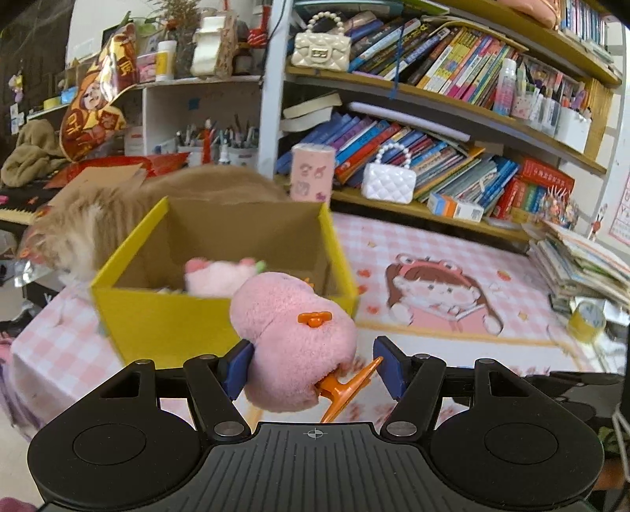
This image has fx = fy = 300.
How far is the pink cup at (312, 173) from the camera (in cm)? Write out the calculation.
Physical size ≈ 8.3 cm
Edge pixels: (290, 171), (333, 175)
Size in the image = √((333 - 290)² + (175 - 171)²) = 43 px
Depth = focal length × physical size / size in the image = 300 × 8.3 / 43 = 57.9 cm
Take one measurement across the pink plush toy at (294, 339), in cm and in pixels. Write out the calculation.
Physical size ≈ 4.6 cm
Edge pixels: (254, 347), (356, 327)
Size in the image = √((356 - 254)² + (347 - 327)²) = 104 px
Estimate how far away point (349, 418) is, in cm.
26.5
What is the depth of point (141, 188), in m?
0.419
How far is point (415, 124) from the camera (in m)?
0.608
